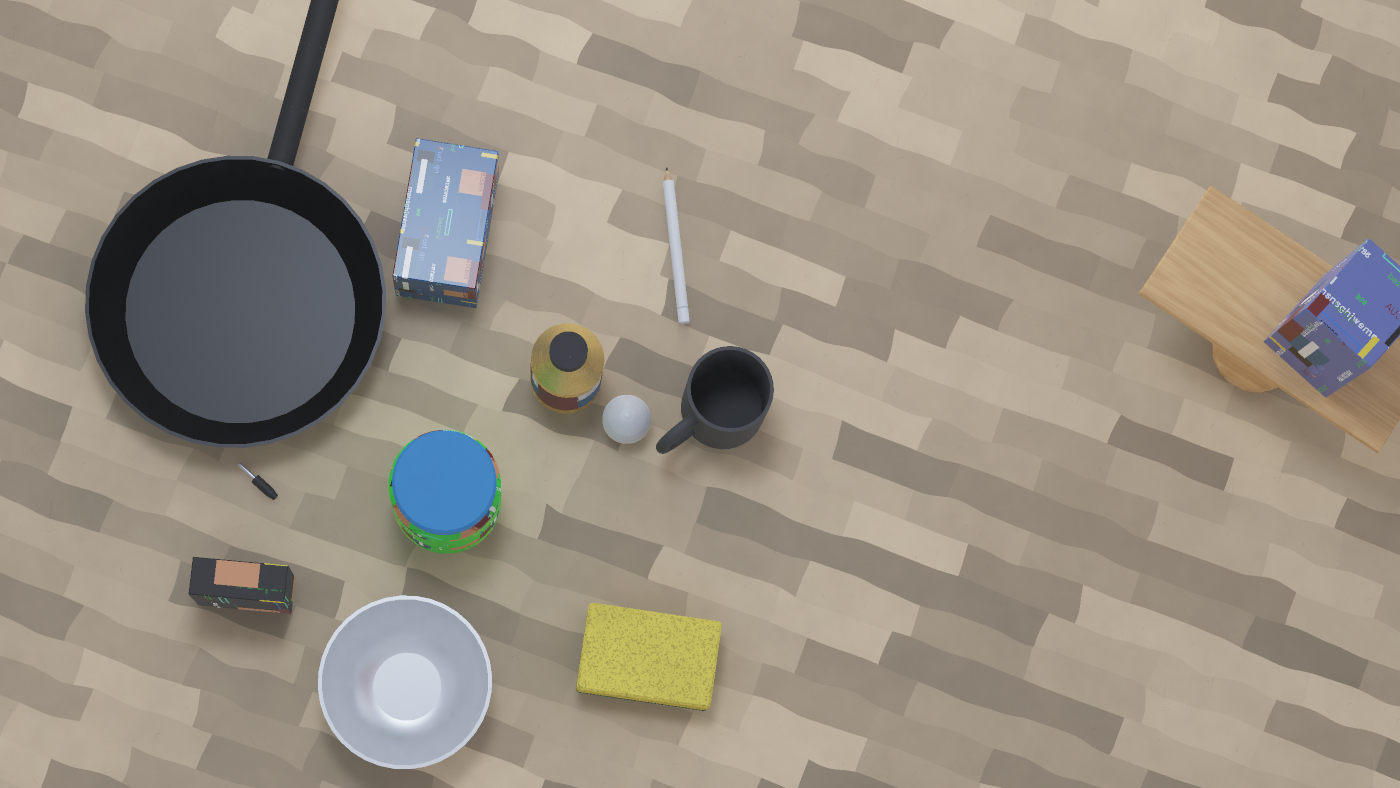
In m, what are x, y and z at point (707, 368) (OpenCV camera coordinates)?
(0.006, -0.021, 2.446)

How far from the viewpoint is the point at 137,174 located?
246.9cm

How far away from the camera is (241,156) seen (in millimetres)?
2431

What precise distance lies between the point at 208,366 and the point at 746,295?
444 millimetres

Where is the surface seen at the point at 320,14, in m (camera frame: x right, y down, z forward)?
(-0.307, -0.307, 2.433)

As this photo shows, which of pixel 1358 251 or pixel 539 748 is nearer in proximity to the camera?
pixel 1358 251

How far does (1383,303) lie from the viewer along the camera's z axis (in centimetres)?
224.8

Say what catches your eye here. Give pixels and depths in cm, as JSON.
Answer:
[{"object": "box", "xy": [1343, 320], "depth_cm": 224.4}, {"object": "bowl", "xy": [405, 682], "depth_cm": 240.5}]

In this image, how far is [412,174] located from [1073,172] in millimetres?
555

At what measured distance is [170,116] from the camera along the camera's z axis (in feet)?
8.135

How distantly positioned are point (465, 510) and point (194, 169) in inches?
14.49

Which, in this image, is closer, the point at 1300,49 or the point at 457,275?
the point at 457,275

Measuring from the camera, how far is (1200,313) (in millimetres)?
2370

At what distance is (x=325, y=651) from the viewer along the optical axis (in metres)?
2.361

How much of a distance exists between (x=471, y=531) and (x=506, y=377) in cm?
16.6

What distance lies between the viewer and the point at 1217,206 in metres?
2.387

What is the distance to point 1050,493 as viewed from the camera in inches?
97.21
